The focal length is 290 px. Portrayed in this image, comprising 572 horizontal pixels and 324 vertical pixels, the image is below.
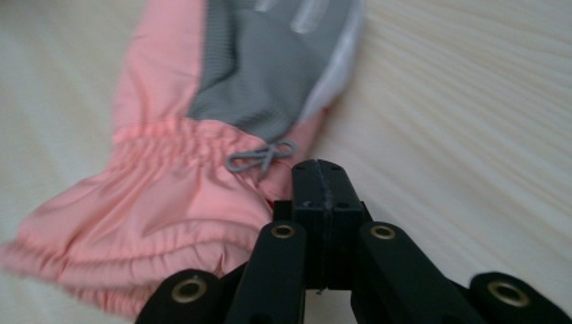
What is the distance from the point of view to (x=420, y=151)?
0.147 meters

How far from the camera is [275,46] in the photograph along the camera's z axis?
0.522ft

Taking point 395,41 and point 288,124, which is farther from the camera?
point 395,41

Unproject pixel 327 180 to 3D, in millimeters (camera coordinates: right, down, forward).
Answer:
(13, 5, 93)

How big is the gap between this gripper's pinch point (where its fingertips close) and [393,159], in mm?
57

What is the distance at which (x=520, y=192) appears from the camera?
0.442 feet

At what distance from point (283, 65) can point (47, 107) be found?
148 millimetres

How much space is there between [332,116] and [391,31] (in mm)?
75

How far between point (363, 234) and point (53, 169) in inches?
6.67

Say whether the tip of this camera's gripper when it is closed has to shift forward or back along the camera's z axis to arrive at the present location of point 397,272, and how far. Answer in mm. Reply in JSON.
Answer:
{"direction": "back", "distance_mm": 55}

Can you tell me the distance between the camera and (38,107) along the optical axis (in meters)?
0.178

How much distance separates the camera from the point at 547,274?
11.9 centimetres

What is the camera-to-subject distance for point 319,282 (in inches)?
3.12

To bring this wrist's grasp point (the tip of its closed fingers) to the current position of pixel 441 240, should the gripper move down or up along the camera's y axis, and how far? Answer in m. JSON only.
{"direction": "down", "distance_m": 0.026}

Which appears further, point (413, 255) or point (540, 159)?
point (540, 159)

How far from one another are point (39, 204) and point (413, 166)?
0.624 ft

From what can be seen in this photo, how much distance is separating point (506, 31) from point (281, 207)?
187 mm

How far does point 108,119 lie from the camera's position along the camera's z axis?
0.557ft

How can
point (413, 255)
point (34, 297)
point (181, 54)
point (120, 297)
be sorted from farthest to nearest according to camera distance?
point (181, 54)
point (34, 297)
point (120, 297)
point (413, 255)

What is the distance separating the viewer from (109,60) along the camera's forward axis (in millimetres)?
191

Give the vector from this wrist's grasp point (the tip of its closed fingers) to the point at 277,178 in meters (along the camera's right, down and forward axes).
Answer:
(-0.012, -0.001, 0.015)

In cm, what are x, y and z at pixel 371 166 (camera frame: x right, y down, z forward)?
(4.3, 0.2, 14.5)

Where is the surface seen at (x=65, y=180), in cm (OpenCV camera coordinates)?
(-11.6, 0.9, 15.4)

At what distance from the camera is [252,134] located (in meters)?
0.132

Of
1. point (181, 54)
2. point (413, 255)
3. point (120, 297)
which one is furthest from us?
point (181, 54)

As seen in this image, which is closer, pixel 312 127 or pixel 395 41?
pixel 312 127
